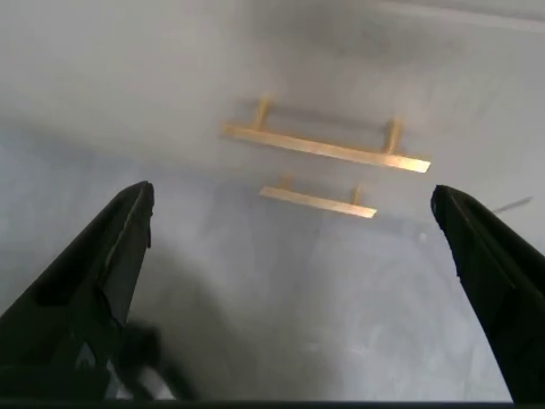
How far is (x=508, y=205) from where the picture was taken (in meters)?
0.386

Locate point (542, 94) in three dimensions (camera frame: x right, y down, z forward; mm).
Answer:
(154, -63, 212)

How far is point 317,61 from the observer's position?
22.7 cm

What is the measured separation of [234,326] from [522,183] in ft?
1.642

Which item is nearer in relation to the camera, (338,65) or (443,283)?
(338,65)

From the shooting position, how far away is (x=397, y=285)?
2.165 feet

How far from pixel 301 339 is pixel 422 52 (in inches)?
21.72

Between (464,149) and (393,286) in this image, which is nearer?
(464,149)

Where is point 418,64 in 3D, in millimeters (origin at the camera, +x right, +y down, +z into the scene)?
(82, -79, 209)

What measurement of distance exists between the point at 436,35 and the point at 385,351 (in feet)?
1.858

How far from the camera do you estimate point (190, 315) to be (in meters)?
0.669

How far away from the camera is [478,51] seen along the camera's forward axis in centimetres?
18.8

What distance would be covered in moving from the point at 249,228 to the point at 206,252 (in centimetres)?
9.0

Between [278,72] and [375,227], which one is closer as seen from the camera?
[278,72]

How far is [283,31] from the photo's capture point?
205 millimetres

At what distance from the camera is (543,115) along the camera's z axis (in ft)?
0.756

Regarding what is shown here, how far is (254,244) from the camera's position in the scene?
0.683 meters

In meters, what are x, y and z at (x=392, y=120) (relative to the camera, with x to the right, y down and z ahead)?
(0.091, -0.064, 0.282)

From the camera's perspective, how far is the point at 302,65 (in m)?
0.236

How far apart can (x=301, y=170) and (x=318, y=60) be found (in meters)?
0.240

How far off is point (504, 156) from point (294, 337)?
471 mm
